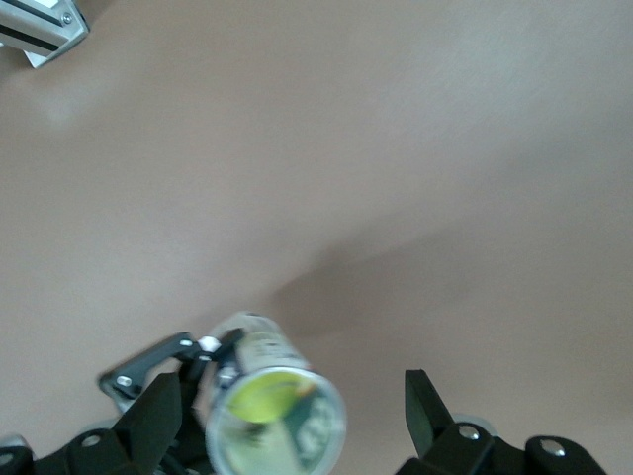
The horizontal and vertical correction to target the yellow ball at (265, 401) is 2 centimetres left and 5 centimetres down.
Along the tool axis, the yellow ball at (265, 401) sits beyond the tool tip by 7 centimetres.
